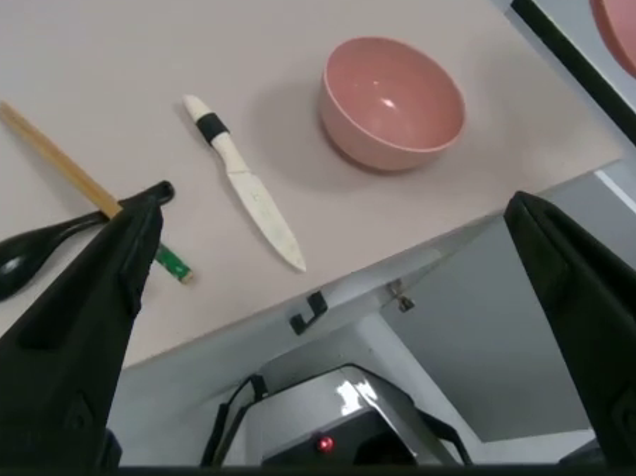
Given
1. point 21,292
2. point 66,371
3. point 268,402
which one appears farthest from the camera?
point 268,402

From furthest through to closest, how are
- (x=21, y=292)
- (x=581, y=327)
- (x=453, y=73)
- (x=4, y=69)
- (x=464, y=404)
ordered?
(x=464, y=404) > (x=453, y=73) > (x=4, y=69) > (x=21, y=292) > (x=581, y=327)

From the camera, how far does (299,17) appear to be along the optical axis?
57.8 cm

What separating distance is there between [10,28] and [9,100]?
0.311 feet

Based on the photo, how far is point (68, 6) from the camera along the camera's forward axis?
479 mm

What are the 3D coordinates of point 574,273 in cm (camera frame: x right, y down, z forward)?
(5.6, 0.8, 10.2)

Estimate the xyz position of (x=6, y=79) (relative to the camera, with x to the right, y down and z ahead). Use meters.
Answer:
(-0.286, -0.146, 0.414)

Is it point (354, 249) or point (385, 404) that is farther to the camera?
point (385, 404)

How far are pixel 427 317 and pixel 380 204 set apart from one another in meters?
0.649

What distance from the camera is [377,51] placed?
48.9 cm

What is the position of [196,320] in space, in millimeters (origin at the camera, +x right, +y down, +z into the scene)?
(-95, 64, 360)

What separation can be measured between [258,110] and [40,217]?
232 millimetres

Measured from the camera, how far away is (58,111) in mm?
413

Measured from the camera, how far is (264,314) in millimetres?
386

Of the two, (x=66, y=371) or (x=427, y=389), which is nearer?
(x=66, y=371)

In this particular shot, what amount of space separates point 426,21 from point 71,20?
0.456m

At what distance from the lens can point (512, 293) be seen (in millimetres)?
839

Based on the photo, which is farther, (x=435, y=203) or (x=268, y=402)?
(x=268, y=402)

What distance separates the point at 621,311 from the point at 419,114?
0.445m

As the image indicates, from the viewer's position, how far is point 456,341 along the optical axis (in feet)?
3.340

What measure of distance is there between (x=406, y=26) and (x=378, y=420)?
0.730 metres

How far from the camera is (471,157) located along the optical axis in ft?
1.787

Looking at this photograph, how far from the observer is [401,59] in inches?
19.52
